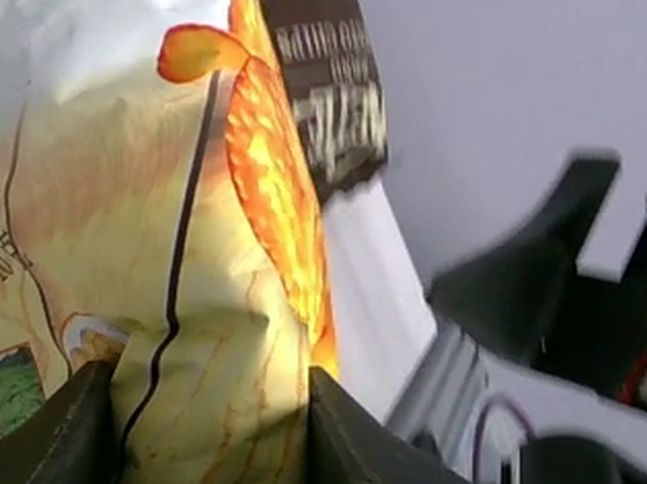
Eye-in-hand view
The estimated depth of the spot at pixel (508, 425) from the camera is 831 millimetres.
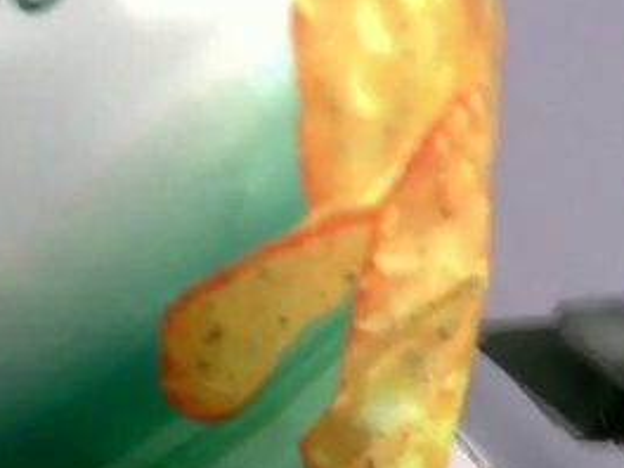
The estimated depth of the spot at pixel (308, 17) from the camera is 68 millimetres.
